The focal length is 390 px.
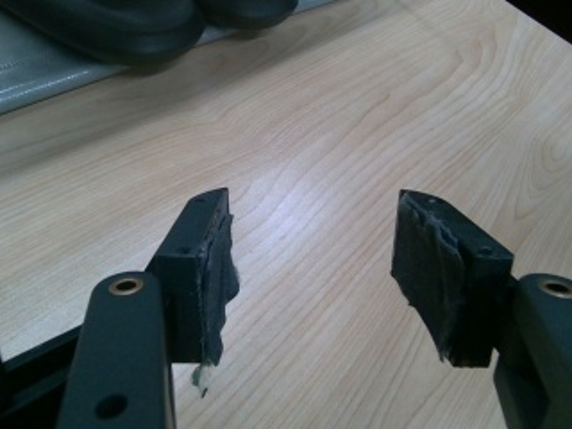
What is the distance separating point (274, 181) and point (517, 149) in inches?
8.62

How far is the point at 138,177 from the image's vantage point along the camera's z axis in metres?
0.20

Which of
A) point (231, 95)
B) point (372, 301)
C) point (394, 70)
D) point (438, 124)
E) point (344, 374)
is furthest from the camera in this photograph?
point (394, 70)

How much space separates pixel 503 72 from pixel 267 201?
0.31 meters

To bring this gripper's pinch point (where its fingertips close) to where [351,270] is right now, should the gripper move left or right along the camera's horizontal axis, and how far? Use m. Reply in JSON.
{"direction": "right", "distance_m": 0.028}

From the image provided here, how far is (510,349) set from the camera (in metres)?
0.07

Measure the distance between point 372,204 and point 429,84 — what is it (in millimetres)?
158

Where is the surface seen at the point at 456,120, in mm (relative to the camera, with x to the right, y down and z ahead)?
(137, -76, 315)

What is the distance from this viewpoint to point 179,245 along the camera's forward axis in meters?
0.08

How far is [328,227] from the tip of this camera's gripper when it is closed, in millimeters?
107

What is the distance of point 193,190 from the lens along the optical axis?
0.20 m

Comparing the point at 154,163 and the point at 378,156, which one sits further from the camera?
the point at 378,156

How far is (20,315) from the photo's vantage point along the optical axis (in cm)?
14.9

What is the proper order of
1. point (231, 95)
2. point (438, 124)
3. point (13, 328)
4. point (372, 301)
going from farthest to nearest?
1. point (438, 124)
2. point (231, 95)
3. point (372, 301)
4. point (13, 328)

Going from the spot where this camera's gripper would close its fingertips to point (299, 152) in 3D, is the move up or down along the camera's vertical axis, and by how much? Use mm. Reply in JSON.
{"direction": "up", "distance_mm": 41}

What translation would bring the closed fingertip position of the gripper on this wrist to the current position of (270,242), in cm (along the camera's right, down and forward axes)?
(-1.5, 1.2, 9.0)

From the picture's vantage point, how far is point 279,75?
281mm

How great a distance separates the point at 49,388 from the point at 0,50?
0.23m

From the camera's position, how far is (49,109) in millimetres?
205

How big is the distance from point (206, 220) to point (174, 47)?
0.17m

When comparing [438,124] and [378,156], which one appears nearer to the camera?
[378,156]

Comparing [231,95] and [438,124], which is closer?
[231,95]

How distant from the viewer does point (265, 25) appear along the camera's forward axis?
273mm

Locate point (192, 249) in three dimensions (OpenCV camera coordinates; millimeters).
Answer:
(-18, 7, 74)

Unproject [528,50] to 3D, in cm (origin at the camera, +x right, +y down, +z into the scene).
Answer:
(26.8, -18.1, 43.4)

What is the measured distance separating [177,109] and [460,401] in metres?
0.22

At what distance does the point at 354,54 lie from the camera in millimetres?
326
